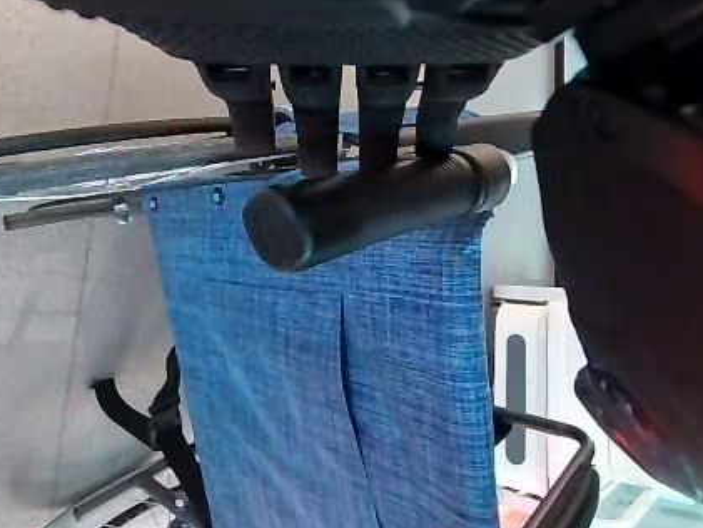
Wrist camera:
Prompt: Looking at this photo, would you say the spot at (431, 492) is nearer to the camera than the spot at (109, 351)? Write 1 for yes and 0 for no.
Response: 1

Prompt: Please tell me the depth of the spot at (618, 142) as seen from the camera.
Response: 65 mm

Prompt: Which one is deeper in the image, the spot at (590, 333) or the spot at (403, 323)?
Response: The spot at (403, 323)

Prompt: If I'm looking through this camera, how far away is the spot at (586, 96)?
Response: 67 mm

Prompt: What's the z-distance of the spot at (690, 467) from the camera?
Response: 80 mm

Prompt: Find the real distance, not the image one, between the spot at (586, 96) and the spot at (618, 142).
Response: 8 mm

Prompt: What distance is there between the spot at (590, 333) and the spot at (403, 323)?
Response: 239 mm

